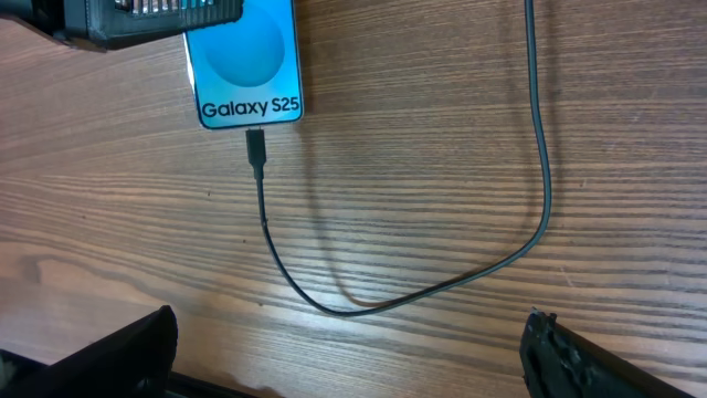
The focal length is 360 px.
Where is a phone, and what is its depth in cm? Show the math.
Pixel: (244, 51)
Endpoints: (188, 69), (298, 58)
Size in the image = √((298 - 188)² + (69 - 58)²) = 111 px
Actual size ≈ 7.1 cm
Distance from the camera = focal length · actual size / size in the image = 360 · 7.1 / 111 = 23.0 cm
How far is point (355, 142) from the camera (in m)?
0.252
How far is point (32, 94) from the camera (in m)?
0.392
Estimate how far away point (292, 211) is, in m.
0.288
